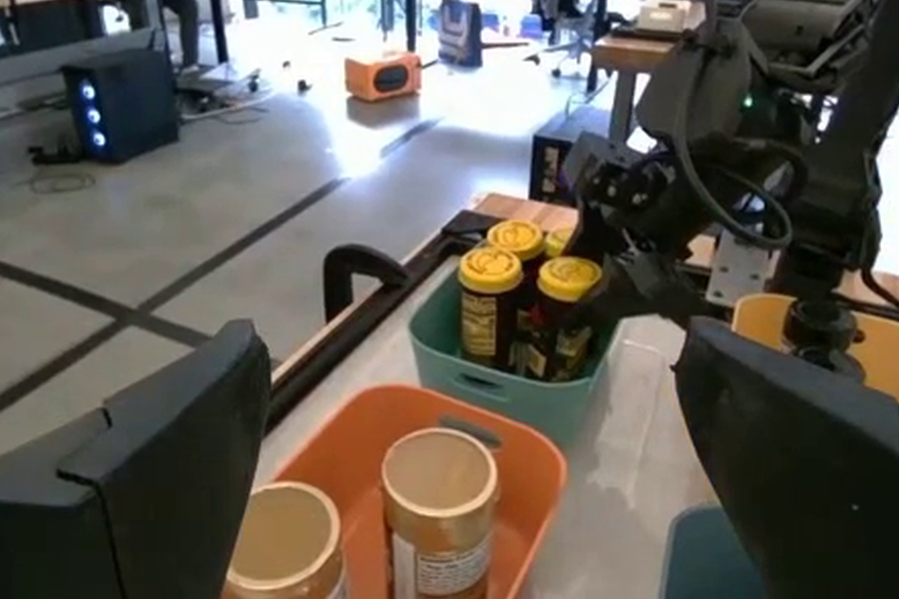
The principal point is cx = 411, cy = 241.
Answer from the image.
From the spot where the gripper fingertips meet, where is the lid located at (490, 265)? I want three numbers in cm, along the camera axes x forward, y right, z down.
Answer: (41.1, 5.1, 0.1)
